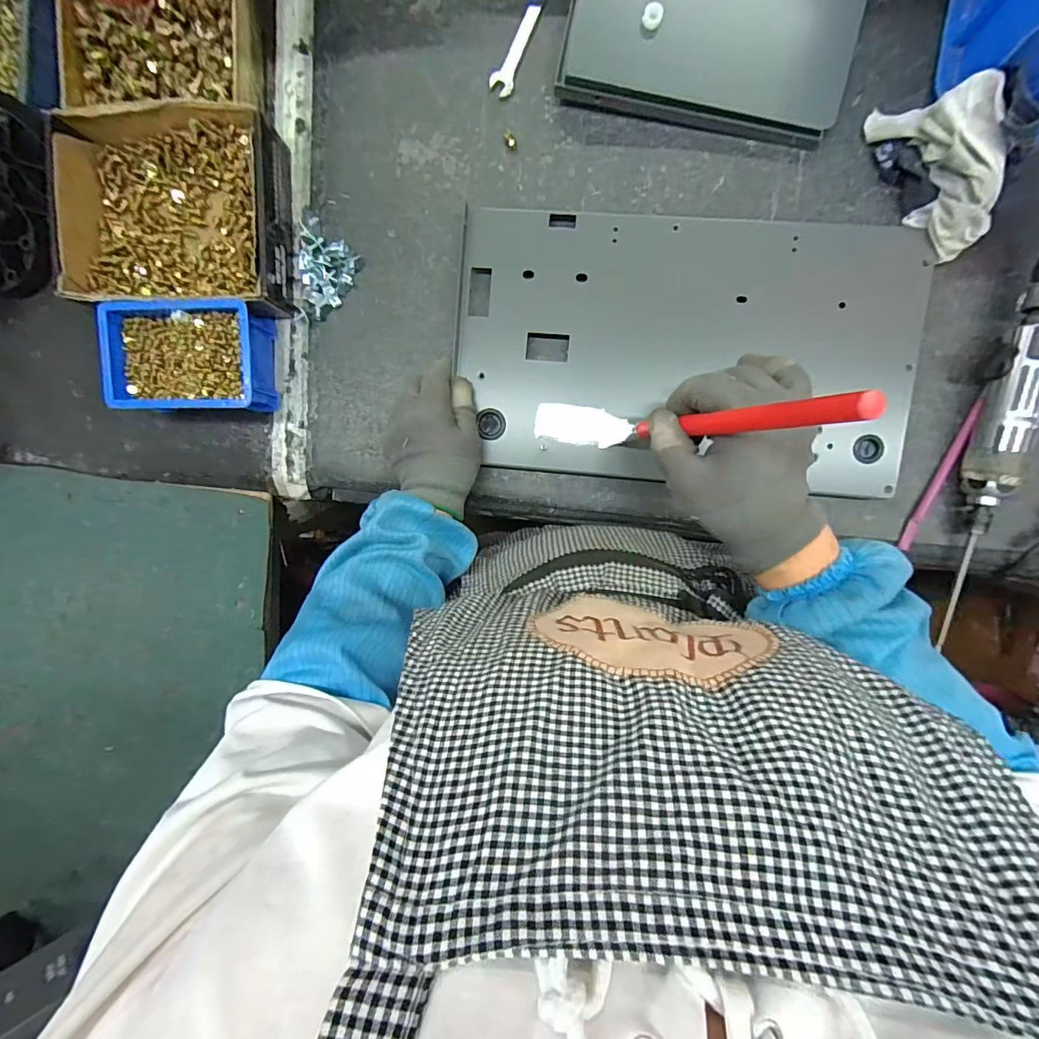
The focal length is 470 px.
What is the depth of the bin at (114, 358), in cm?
46.4
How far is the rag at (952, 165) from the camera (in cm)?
40.0
